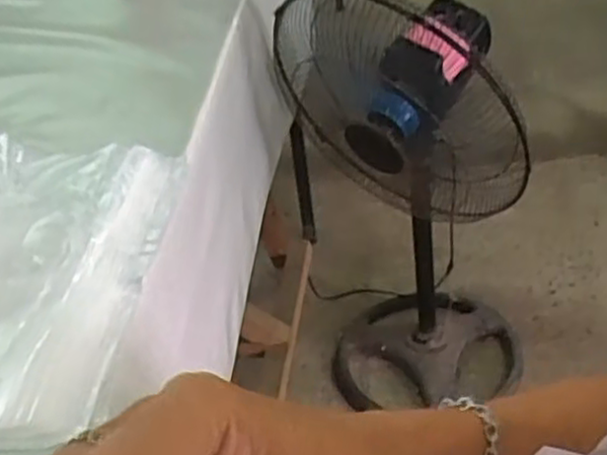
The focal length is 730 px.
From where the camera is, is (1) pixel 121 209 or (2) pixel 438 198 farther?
(2) pixel 438 198

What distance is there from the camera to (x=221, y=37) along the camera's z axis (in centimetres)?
87.5

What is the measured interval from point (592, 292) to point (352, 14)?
91.4cm

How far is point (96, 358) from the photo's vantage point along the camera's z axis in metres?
0.491

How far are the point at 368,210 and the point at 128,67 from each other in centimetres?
105.1

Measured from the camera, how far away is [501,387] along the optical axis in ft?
4.684

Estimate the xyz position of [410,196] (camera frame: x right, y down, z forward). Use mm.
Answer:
(165, -46, 1103)

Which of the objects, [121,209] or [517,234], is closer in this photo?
[121,209]

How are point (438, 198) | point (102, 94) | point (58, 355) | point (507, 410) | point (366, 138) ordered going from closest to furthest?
1. point (507, 410)
2. point (58, 355)
3. point (102, 94)
4. point (366, 138)
5. point (438, 198)

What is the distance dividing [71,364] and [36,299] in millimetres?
73

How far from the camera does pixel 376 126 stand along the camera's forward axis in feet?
3.160

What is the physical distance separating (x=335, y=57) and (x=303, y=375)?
2.403ft

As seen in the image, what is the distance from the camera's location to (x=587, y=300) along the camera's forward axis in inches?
58.67

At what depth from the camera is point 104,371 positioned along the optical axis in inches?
19.25

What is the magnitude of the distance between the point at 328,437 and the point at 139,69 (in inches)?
26.88

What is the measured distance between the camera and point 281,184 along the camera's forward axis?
1.819 meters

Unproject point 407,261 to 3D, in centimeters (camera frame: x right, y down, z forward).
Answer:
(23.6, 7.6, 161.4)

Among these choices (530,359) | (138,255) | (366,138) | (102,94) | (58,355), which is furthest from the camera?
(530,359)

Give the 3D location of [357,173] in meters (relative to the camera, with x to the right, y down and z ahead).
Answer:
(0.088, -0.082, 1.135)

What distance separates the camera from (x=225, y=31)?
886 mm

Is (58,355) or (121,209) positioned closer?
(58,355)

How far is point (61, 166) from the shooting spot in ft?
2.230

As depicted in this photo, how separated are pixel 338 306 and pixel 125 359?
1.122 m
